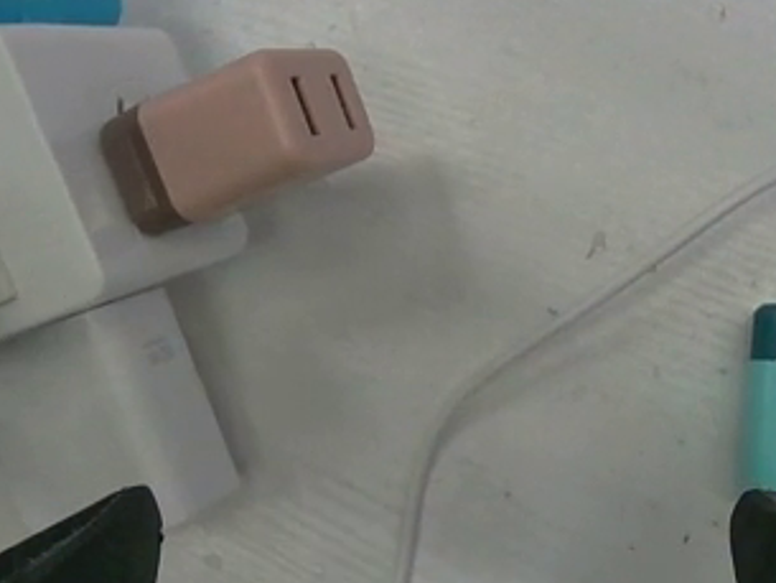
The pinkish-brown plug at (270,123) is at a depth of 20 cm.
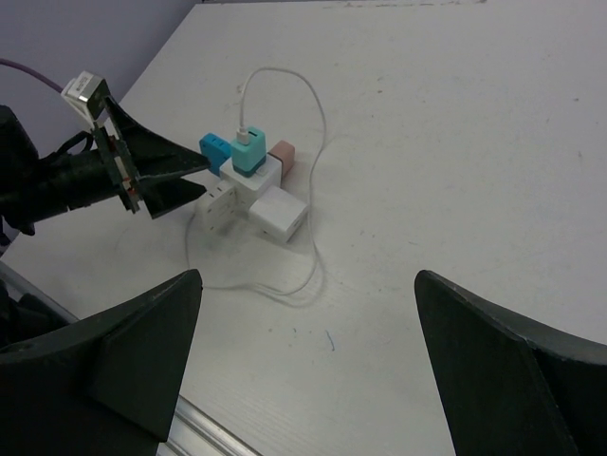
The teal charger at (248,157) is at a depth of 43 cm.
